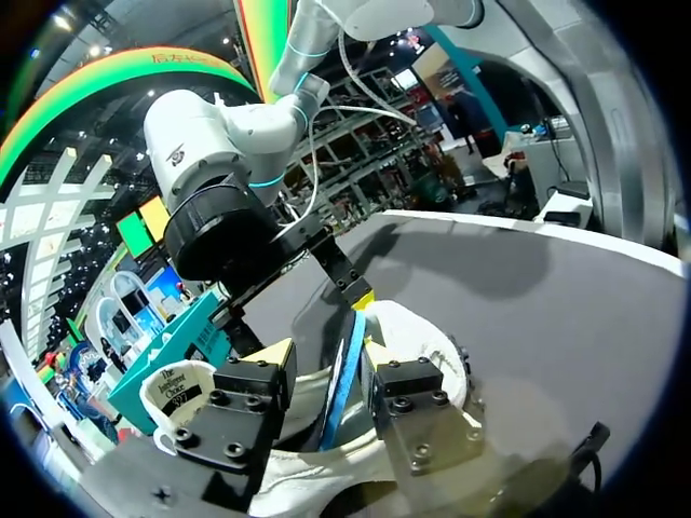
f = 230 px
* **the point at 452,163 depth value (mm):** 2490
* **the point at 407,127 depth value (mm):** 2114
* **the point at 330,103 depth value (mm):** 1946
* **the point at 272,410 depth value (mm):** 67
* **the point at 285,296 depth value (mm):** 651
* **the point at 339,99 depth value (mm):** 1922
